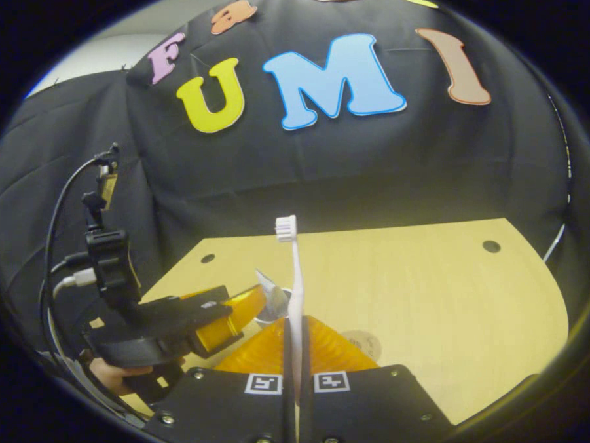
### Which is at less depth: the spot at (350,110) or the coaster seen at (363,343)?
coaster seen at (363,343)

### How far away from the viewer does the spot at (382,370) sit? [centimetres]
6.1

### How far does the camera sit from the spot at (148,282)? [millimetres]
841

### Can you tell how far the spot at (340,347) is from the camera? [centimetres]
9.4

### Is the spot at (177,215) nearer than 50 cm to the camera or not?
nope

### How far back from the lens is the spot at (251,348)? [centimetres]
9.4

